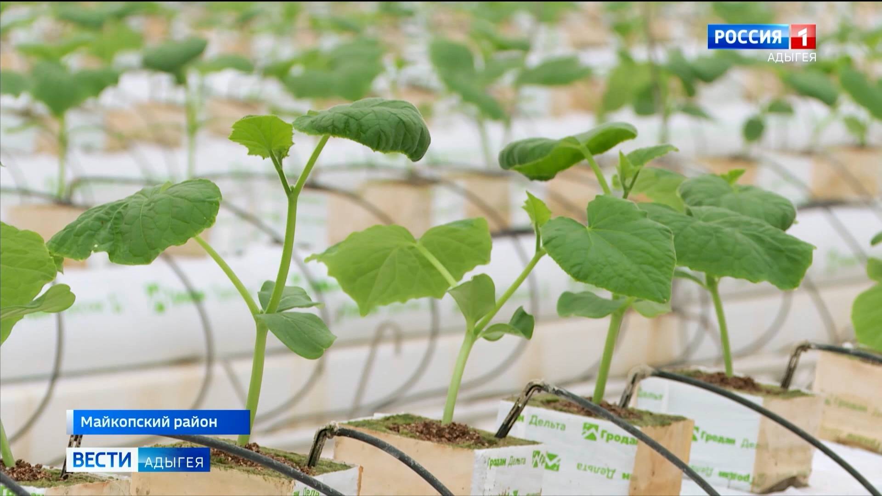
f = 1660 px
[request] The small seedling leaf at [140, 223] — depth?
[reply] Around 93.1 centimeters.
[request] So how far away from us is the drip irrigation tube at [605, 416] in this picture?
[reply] About 110.1 centimeters.
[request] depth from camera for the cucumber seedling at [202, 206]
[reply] The depth is 93.8 centimeters.
